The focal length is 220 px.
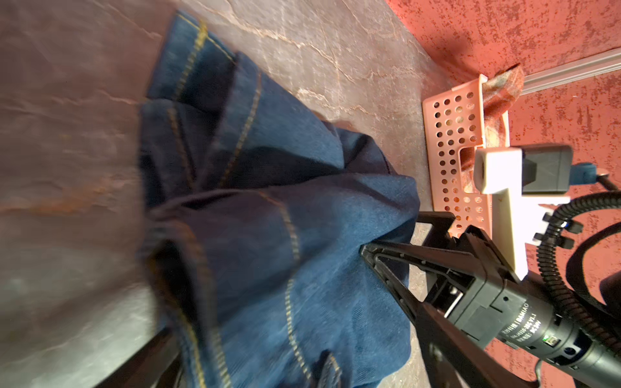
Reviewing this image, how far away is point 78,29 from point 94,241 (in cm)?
8.9

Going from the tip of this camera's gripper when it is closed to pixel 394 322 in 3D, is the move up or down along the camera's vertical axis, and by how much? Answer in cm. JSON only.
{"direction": "down", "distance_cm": 5.7}

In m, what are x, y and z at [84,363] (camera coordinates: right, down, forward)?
(-0.098, 0.070, 0.095)

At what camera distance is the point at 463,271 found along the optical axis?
0.145 metres

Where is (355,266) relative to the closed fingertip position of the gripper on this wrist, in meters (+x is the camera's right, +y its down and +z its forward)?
(0.038, 0.004, 0.079)

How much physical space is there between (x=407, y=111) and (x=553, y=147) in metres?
0.211

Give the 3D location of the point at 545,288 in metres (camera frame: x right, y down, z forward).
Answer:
(0.181, 0.069, 0.166)

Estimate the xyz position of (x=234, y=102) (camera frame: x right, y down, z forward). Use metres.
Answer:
(-0.039, -0.044, 0.115)

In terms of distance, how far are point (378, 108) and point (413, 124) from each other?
0.357ft

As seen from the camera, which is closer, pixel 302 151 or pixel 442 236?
pixel 302 151

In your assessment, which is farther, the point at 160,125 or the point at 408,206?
the point at 408,206

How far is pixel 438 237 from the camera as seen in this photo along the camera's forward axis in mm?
228

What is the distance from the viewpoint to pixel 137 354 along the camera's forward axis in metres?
0.067

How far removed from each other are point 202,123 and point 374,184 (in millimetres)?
124

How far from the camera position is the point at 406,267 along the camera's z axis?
19.3 cm

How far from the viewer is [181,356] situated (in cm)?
7.9

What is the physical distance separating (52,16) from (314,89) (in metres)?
0.156

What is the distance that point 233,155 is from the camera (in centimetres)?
12.2

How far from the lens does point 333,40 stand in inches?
8.58

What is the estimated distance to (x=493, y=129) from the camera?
0.365 m

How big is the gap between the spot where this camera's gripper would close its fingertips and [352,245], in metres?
0.068

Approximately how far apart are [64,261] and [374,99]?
0.288 meters

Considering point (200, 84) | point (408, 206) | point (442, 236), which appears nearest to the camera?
point (200, 84)

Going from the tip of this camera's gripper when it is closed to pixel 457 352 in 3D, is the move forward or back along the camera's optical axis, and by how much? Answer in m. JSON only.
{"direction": "back", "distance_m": 0.025}

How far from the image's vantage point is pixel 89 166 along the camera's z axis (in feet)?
0.321

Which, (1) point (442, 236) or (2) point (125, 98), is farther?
(1) point (442, 236)

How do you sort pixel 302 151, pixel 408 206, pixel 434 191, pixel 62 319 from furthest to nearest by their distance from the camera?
1. pixel 434 191
2. pixel 408 206
3. pixel 302 151
4. pixel 62 319
